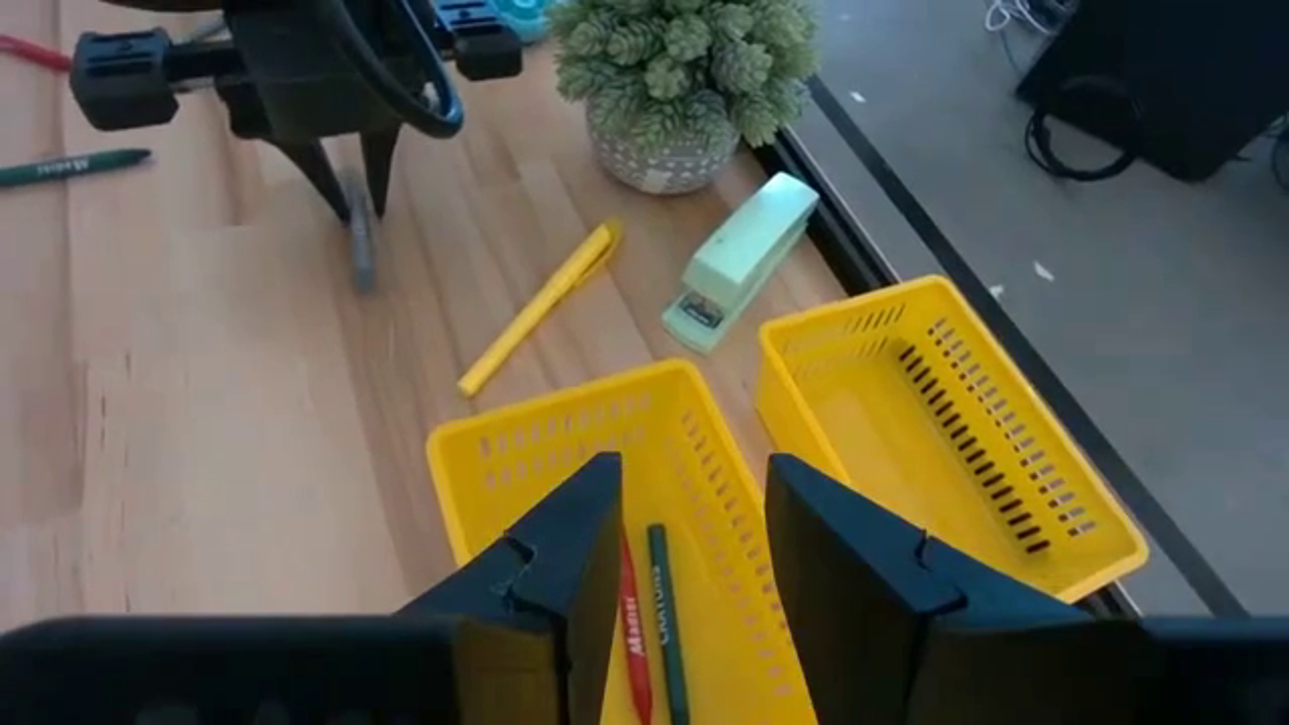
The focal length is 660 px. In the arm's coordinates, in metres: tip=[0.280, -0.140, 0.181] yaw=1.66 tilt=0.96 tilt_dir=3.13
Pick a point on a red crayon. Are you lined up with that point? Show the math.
Red crayon: at (633, 633)
Where the gripper would land, going straight down: (600, 668)
Gap right in the image ≈ 0.012 m
Gap up in the image ≈ 0.012 m
Image right, in the arm's axes = (cos(yaw), sin(yaw)) = (cos(1.66), sin(1.66)) = (-0.089, 0.996)
Image up, in the arm's axes = (-sin(yaw), cos(yaw)) = (-0.996, -0.089)
Move = gap right × image right + gap up × image up = 0.012 × (-0.089, 0.996) + 0.012 × (-0.996, -0.089) = (-0.013, 0.011) m
Goal = tip + move = (0.280, -0.140) + (-0.013, 0.011) = (0.267, -0.129) m
Length of the move = √((-0.013)² + 0.011²) = 0.017 m
Lined up (within 0.02 m)? 0.017 < 0.02, so yes
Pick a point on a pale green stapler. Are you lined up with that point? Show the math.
Pale green stapler: at (740, 254)
Where the gripper would land, going straight down: (600, 668)
Gap right in the image ≈ 0.055 m
Gap up in the image ≈ 0.179 m
Image right, in the arm's axes = (cos(yaw), sin(yaw)) = (cos(1.66), sin(1.66)) = (-0.089, 0.996)
Image up, in the arm's axes = (-sin(yaw), cos(yaw)) = (-0.996, -0.089)
Move = gap right × image right + gap up × image up = 0.055 × (-0.089, 0.996) + 0.179 × (-0.996, -0.089) = (-0.183, 0.039) m
Goal = tip + move = (0.280, -0.140) + (-0.183, 0.039) = (0.097, -0.101) m
Length of the move = √((-0.183)² + 0.039²) = 0.187 m
Lined up (within 0.02 m)? 0.187 ≥ 0.02, so no
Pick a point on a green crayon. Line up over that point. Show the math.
Green crayon: at (101, 162)
Where the gripper would land, going straight down: (600, 668)
Gap right in the image ≈ -0.279 m
Gap up in the image ≈ 0.236 m
Image right, in the arm's axes = (cos(yaw), sin(yaw)) = (cos(1.66), sin(1.66)) = (-0.089, 0.996)
Image up, in the arm's axes = (-sin(yaw), cos(yaw)) = (-0.996, -0.089)
Move = gap right × image right + gap up × image up = -0.279 × (-0.089, 0.996) + 0.236 × (-0.996, -0.089) = (-0.210, -0.299) m
Goal = tip + move = (0.280, -0.140) + (-0.210, -0.299) = (0.070, -0.439) m
Length of the move = √((-0.210)² + (-0.299)²) = 0.365 m
Lined up already (within 0.02 m)? 0.365 ≥ 0.02, so no
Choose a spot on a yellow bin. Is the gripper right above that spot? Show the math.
Yellow bin: at (897, 399)
Where the gripper would land, going straight down: (600, 668)
Gap right in the image ≈ 0.153 m
Gap up in the image ≈ 0.136 m
Image right, in the arm's axes = (cos(yaw), sin(yaw)) = (cos(1.66), sin(1.66)) = (-0.089, 0.996)
Image up, in the arm's axes = (-sin(yaw), cos(yaw)) = (-0.996, -0.089)
Move = gap right × image right + gap up × image up = 0.153 × (-0.089, 0.996) + 0.136 × (-0.996, -0.089) = (-0.149, 0.140) m
Goal = tip + move = (0.280, -0.140) + (-0.149, 0.140) = (0.131, 0.000) m
Length of the move = √((-0.149)² + 0.140²) = 0.204 m
Lined up (within 0.02 m)? 0.204 ≥ 0.02, so no
